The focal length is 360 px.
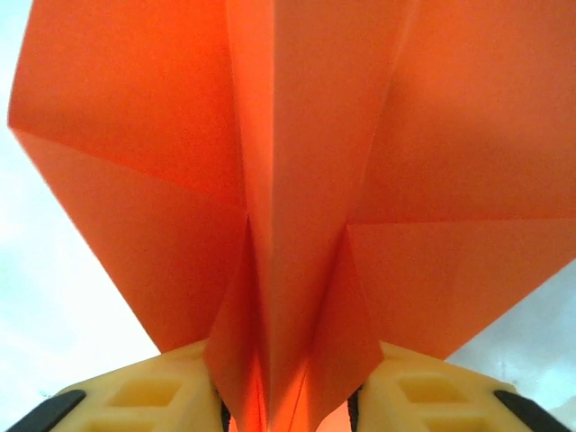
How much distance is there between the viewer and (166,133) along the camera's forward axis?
7.1 centimetres

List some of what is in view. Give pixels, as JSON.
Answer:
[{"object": "bright orange paper plane", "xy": [297, 180]}]

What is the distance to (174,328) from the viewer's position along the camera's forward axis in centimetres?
7.8

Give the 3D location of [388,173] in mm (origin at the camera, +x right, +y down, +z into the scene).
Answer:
(22, -10, 78)

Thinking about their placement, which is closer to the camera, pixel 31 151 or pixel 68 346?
pixel 31 151

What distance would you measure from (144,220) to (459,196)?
0.067m

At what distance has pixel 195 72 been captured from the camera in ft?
0.233

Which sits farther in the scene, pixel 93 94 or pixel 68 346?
pixel 68 346

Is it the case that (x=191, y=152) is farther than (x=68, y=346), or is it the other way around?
(x=68, y=346)

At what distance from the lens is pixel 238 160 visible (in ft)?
0.252

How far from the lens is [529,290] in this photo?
0.244ft

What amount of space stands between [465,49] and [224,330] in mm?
76

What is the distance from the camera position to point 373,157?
3.05 inches

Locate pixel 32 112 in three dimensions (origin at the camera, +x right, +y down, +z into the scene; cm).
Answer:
(-4.4, -1.9, 6.1)

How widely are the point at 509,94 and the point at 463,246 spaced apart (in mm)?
33

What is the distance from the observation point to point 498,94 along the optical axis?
72 mm

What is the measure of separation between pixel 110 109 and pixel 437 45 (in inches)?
2.58

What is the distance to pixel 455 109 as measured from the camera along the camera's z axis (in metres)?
0.073
